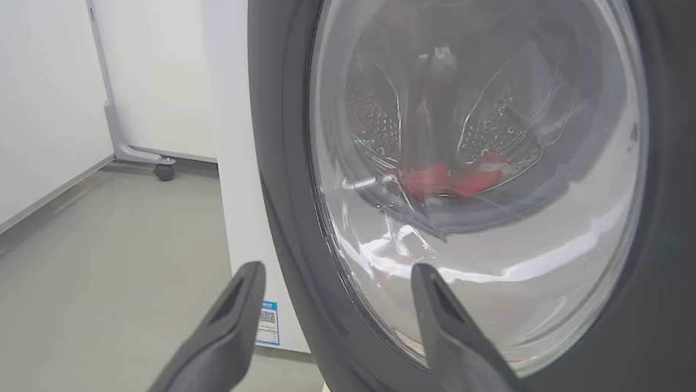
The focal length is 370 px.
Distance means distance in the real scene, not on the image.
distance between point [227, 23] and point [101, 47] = 65.8 centimetres
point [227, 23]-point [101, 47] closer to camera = point [227, 23]
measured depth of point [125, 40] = 78.8 centimetres
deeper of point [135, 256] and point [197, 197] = point [197, 197]
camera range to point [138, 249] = 80.3 centimetres
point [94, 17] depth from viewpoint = 77.1 centimetres
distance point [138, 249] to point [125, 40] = 45.8 centimetres
